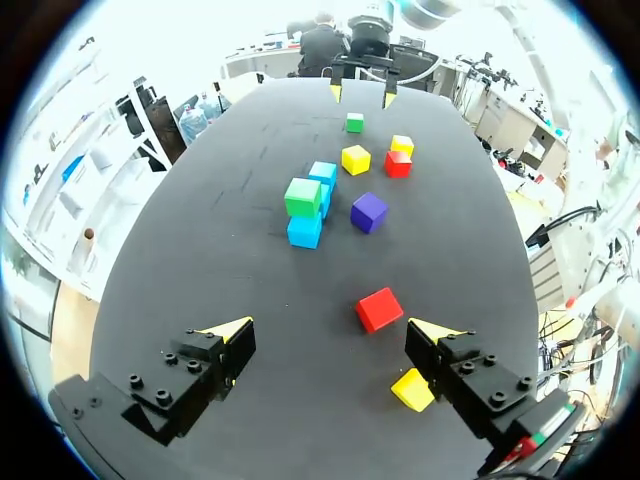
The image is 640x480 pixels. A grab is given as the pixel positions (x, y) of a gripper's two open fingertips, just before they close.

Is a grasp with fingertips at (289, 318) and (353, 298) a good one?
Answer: No

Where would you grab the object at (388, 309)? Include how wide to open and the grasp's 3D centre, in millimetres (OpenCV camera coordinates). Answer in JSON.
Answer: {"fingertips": [[351, 325], [399, 301]], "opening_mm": 54, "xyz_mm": [45, 67, 193]}

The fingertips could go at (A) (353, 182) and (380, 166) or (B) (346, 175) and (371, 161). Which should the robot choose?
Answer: B

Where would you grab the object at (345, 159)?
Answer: [[336, 171], [373, 159]]

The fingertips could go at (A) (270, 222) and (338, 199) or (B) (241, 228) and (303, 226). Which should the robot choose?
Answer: A

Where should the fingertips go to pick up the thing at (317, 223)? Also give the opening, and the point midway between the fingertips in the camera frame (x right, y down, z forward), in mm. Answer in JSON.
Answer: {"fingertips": [[280, 212], [328, 218]], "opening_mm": 54, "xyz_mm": [-28, -32, 225]}

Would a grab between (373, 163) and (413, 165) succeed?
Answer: Yes

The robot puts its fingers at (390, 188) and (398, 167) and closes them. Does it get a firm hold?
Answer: No

